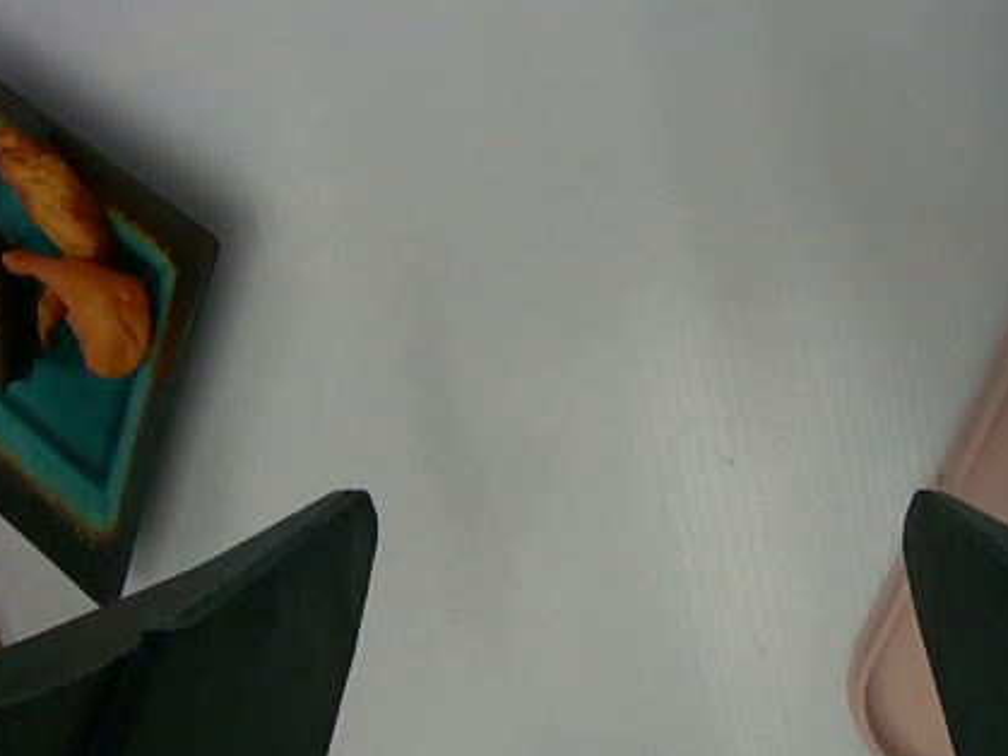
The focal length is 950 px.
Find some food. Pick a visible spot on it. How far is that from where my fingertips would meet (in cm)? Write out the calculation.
Where the fingertips would meet: at (636, 511), depth: about 14.9 cm
Food: at (37, 172), depth: about 38.8 cm
Forward = object depth - fingertip depth = 38.8 - 14.9 = 23.9 cm
Right of the fingertips: about -25.2 cm
Down from the fingertips: about -10.9 cm
Total distance = sqrt(forward^2 + right^2 + down^2) = sqrt(23.9^2 + (-25.2)^2 + (-10.9)^2) = 36.4 cm
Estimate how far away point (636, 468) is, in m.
0.340
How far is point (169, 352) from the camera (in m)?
0.396
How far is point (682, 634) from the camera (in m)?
0.347
